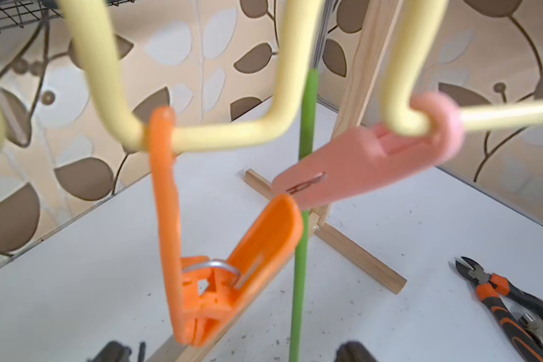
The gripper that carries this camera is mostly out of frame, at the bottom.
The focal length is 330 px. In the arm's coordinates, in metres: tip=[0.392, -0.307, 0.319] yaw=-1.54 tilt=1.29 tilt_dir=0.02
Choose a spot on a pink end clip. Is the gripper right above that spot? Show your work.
Pink end clip: pixel (367, 157)
Going straight down, the gripper lands: below the picture
Offset right in the picture ≈ 0.031 m
Offset up in the picture ≈ 0.026 m
Picture right, in the arm's axes = (cos(yaw), sin(yaw)) = (cos(-1.54), sin(-1.54)) = (0.031, -1.000)
Picture up, in the arm's axes = (-sin(yaw), cos(yaw)) = (1.000, 0.031)
Move = offset right · picture right + offset up · picture up = 0.031 · (0.031, -1.000) + 0.026 · (1.000, 0.031) = (0.027, -0.030) m
Goal = tip + move = (0.392, -0.307) + (0.027, -0.030) = (0.419, -0.337) m
Length of the move = √(0.027² + (-0.030)²) = 0.040 m
Lined up (within 0.02 m)? 0.040 ≥ 0.02, so no
